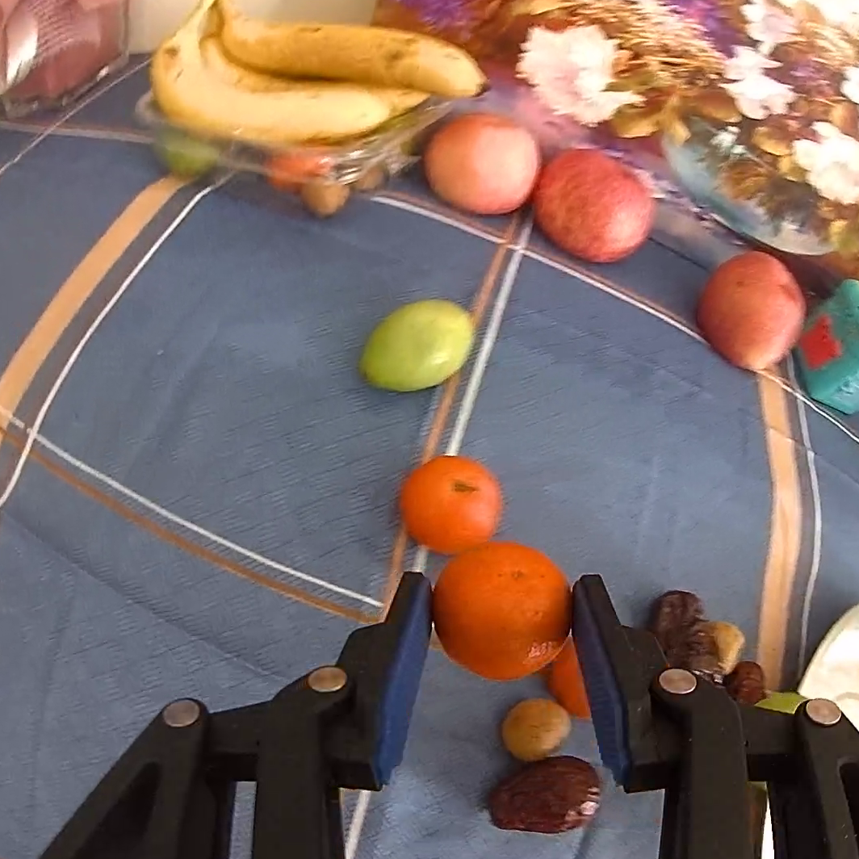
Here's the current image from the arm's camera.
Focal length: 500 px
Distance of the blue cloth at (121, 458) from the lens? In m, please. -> ~0.174 m
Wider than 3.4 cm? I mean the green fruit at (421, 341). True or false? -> true
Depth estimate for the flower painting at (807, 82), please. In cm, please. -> ~21.8 cm
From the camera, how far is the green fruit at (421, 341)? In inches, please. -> ~8.3 in
